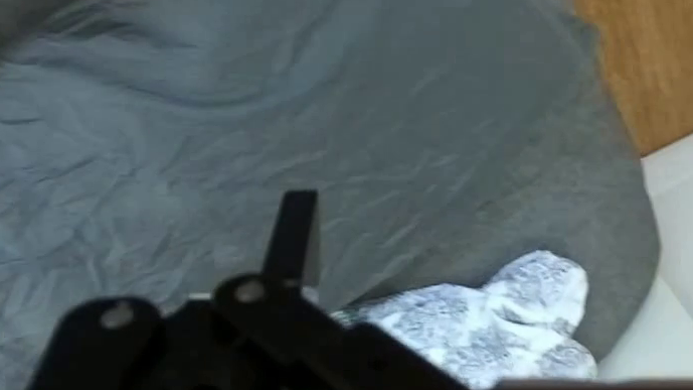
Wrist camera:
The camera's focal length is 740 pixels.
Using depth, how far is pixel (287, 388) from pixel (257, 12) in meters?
~0.458 m

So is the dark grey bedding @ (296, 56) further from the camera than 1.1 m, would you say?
No.

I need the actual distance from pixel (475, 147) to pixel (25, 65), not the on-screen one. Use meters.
Estimated: 0.372 m.

